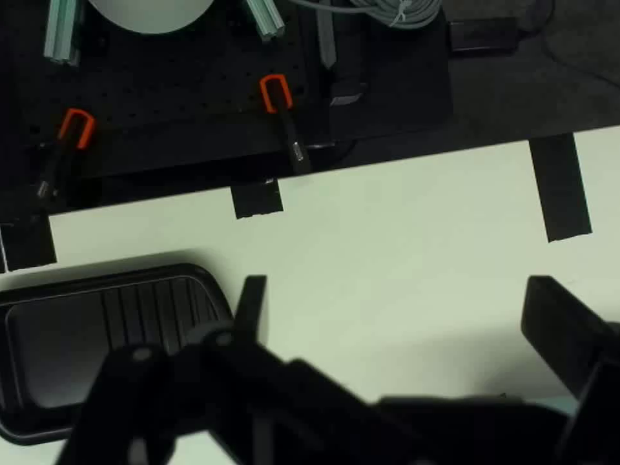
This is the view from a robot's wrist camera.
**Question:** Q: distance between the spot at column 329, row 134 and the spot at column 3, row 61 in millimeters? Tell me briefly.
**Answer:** It's about 350 millimeters.

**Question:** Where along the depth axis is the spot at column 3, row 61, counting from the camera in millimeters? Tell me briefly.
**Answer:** It's roughly 490 millimeters from the lens.

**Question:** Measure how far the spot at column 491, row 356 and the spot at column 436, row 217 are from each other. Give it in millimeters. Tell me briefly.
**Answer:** I get 165 millimeters.

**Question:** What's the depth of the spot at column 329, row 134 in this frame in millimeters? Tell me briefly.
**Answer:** Around 519 millimeters.

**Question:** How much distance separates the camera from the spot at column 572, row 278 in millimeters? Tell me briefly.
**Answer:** 530 millimeters, roughly.

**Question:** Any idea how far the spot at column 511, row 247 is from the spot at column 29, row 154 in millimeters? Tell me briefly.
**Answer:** About 528 millimeters apart.

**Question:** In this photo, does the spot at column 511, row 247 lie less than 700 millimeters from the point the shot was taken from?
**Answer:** Yes

